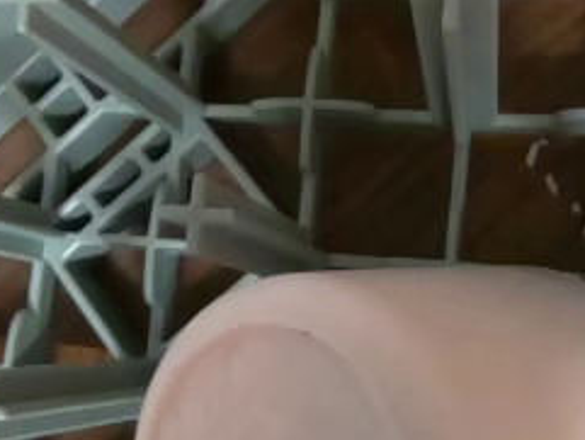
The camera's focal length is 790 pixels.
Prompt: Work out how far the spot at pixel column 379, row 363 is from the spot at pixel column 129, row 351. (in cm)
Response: roughly 12.4 centimeters

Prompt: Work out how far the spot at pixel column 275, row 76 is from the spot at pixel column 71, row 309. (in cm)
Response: roughly 8.6 centimeters

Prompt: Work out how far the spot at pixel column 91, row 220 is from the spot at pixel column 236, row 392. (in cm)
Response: roughly 12.6 centimeters

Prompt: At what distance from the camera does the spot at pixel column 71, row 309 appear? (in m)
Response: Its depth is about 0.220 meters.

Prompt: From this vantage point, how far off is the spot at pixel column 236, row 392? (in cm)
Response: About 10.7 centimeters.

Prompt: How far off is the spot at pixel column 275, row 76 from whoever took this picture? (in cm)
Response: I'd say 21.6 centimeters.

